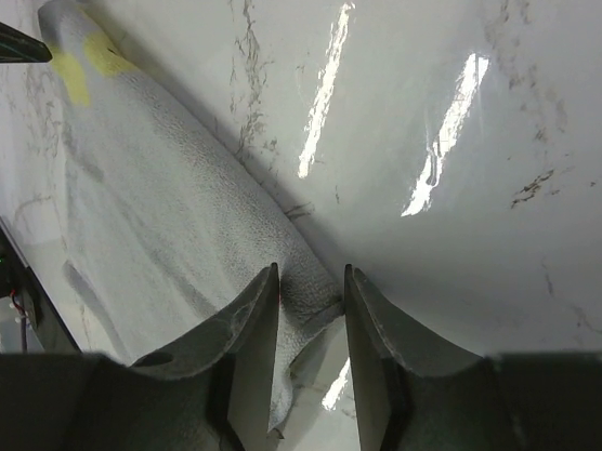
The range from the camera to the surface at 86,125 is 266 millimetres.
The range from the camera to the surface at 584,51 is 87 millimetres.
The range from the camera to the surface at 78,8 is 238 millimetres.
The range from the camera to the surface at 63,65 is 253 millimetres.
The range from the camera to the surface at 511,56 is 97 millimetres.
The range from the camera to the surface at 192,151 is 185 millimetres.
